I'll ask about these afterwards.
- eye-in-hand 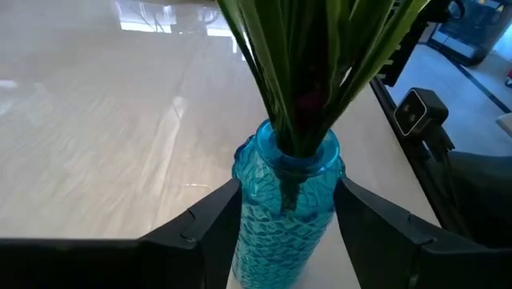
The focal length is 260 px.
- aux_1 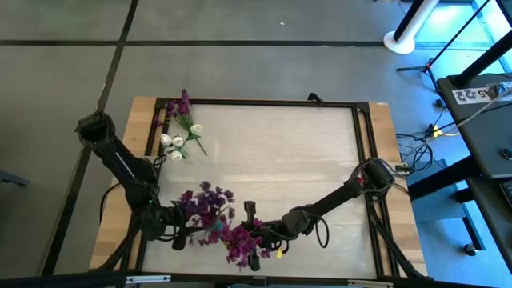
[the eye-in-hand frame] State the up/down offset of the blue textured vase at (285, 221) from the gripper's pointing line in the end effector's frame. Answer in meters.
0.012 down
